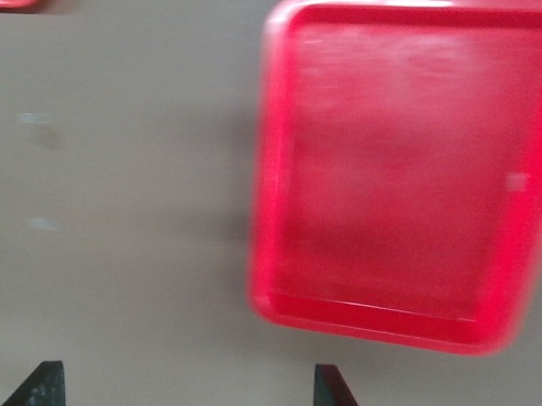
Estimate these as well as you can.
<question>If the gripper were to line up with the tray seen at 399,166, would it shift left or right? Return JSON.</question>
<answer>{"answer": "right"}</answer>
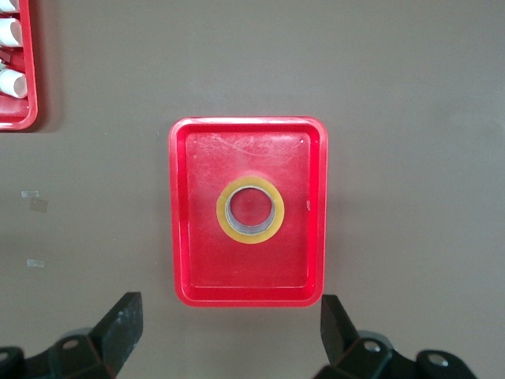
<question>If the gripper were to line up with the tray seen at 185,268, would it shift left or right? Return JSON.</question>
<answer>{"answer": "left"}</answer>
